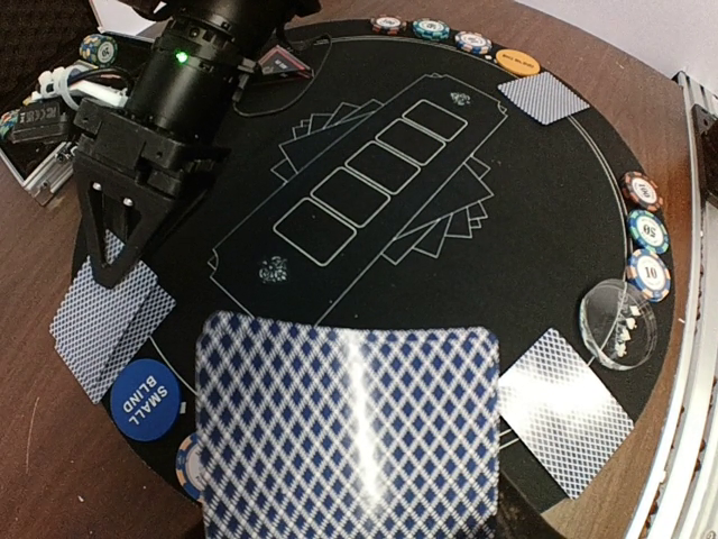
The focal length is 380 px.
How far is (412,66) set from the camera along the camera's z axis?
0.32m

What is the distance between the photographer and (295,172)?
25.8 centimetres

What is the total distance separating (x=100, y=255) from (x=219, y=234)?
0.263 feet

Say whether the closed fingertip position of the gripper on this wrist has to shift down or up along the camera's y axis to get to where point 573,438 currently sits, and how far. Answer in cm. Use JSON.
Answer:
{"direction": "down", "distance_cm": 3.6}

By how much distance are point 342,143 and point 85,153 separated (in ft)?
0.59

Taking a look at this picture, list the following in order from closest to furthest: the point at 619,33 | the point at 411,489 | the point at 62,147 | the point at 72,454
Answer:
the point at 411,489
the point at 72,454
the point at 62,147
the point at 619,33

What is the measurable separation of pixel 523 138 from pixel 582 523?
0.28 m

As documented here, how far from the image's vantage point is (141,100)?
151 millimetres

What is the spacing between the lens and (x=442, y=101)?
0.30m

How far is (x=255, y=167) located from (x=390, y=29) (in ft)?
0.77

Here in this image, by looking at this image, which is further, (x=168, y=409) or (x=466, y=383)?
(x=168, y=409)

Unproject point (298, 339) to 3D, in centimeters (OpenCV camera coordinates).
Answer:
(-1.2, 1.0, 6.3)

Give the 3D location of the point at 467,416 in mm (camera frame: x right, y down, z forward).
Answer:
(19, 26, 68)

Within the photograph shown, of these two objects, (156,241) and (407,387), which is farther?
(156,241)

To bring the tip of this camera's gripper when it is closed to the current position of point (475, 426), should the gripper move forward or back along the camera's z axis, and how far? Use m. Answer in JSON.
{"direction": "back", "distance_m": 0.025}

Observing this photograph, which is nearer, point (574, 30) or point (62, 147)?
point (62, 147)

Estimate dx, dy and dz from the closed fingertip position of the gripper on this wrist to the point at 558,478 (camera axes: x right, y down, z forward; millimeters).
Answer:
(102, 55, 76)

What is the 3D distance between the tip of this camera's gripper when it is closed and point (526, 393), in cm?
13.1

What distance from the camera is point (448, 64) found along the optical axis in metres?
0.33

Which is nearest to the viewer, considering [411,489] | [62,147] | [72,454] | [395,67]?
[411,489]

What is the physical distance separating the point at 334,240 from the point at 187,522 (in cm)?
18.8

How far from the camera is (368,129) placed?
27.8 centimetres

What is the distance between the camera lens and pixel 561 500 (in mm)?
165

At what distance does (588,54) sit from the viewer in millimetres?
371

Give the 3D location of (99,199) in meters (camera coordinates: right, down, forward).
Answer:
(-0.148, -0.045, 0.168)

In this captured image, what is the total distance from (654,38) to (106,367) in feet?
2.44

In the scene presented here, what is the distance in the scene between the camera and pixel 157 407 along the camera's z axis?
0.594 feet
